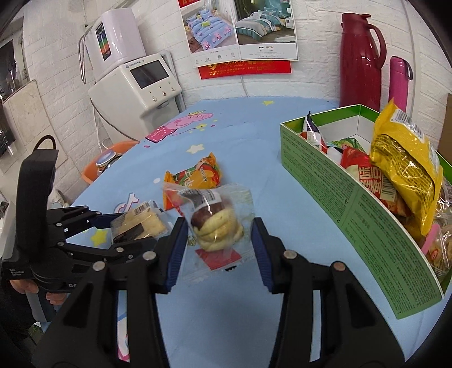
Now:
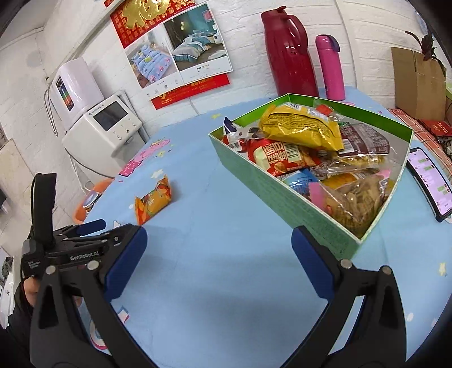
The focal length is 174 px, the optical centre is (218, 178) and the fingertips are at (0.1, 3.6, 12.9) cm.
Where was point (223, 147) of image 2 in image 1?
[309, 148]
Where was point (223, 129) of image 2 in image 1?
[303, 124]
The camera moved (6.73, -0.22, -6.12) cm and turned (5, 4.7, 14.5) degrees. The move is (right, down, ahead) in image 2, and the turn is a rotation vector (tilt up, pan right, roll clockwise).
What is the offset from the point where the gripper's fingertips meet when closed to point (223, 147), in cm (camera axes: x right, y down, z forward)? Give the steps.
In image 1: (309, 148)
Lens distortion: too large to triangulate
Depth by eye ≈ 25.4 cm
Right of the camera = (x − centre x) × depth ÷ focal length = (223 − 218) × 25.4 ÷ 174 = 0.7 cm
Down from the camera = (y − centre y) × depth ÷ focal length = (147 − 178) × 25.4 ÷ 174 = -4.5 cm
Offset = (right, down, depth) − fingertips = (0.7, -4.5, 25.4) − (0.1, 3.6, 12.9) = (0.6, -8.1, 12.5) cm
Would closing now pinch that exact spot? no
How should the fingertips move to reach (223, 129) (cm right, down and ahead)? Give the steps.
In image 1: (303, 124)
Lens distortion: too large to triangulate
Depth by eye ≈ 29.3 cm
Right of the camera = (x − centre x) × depth ÷ focal length = (223 − 218) × 29.3 ÷ 174 = 0.8 cm
Down from the camera = (y − centre y) × depth ÷ focal length = (129 − 178) × 29.3 ÷ 174 = -8.3 cm
Offset = (right, down, depth) − fingertips = (0.8, -8.3, 29.3) − (0.1, 3.6, 12.9) = (0.7, -11.9, 16.4) cm
Would closing now pinch that exact spot? no
